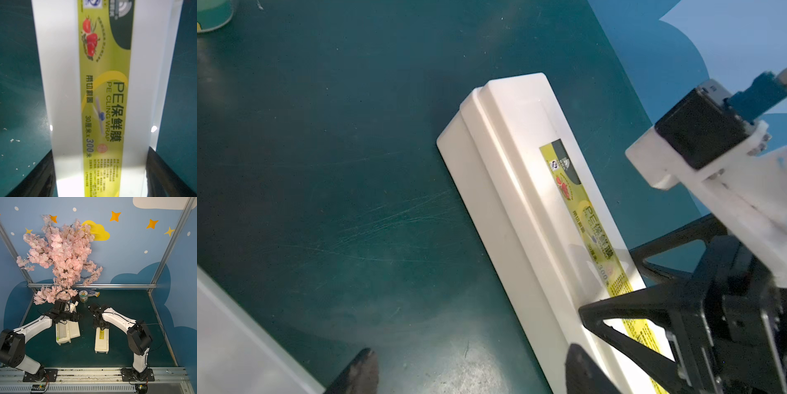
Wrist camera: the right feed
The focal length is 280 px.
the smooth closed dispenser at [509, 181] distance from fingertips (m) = 0.14
